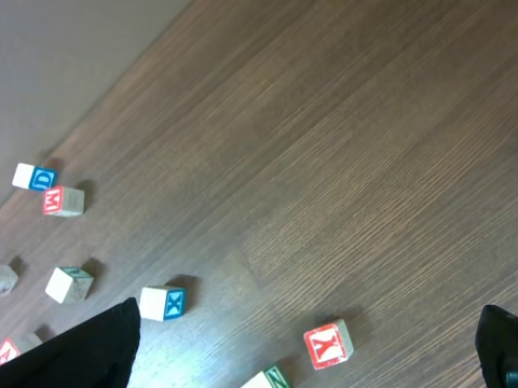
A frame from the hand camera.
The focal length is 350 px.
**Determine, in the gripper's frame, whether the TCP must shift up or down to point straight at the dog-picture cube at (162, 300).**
Down.

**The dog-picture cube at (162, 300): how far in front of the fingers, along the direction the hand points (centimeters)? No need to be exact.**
19 centimeters.

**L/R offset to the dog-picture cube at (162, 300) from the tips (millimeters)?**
Left by 145 millimeters.

